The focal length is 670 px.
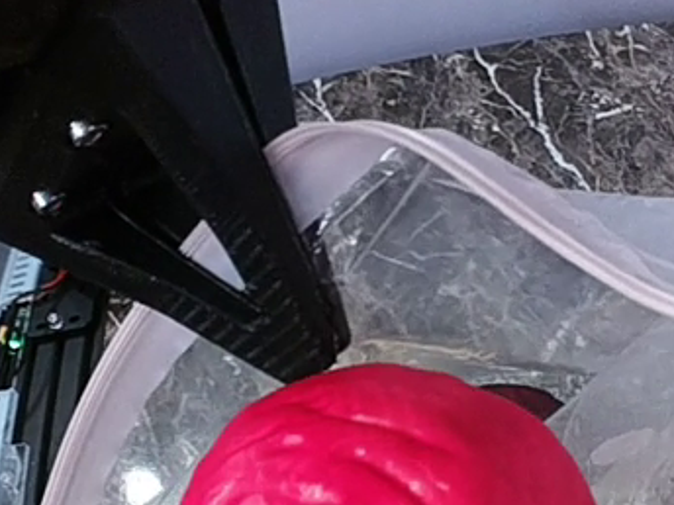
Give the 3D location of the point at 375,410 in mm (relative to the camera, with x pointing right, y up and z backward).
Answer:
(5, -20, -85)

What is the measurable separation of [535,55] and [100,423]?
58.4 cm

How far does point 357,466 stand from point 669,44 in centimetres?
66.0

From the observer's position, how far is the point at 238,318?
12.8 centimetres

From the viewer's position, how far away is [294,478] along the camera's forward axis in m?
0.08

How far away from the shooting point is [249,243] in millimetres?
117

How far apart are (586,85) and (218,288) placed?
542 millimetres

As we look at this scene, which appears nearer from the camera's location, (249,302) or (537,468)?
(537,468)

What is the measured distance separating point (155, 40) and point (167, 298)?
5.2 centimetres

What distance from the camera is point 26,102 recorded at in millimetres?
111

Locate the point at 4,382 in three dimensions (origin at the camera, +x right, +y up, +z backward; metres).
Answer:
(-0.285, -0.105, -0.519)

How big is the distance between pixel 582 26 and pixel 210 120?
68.6 cm

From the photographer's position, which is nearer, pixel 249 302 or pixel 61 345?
pixel 249 302

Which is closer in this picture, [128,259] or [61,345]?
[128,259]

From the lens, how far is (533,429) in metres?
0.09

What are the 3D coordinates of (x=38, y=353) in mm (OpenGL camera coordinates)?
(-255, -80, -528)

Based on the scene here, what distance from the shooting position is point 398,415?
0.08 metres

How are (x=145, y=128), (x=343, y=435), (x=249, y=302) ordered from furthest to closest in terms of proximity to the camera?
(x=249, y=302) > (x=145, y=128) > (x=343, y=435)

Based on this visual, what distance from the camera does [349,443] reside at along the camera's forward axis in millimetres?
81

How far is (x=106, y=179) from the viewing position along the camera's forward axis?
0.13 meters

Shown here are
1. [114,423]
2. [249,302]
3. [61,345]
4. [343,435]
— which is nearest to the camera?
[343,435]

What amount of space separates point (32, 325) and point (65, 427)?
0.12 m

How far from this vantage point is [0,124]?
11.6 cm
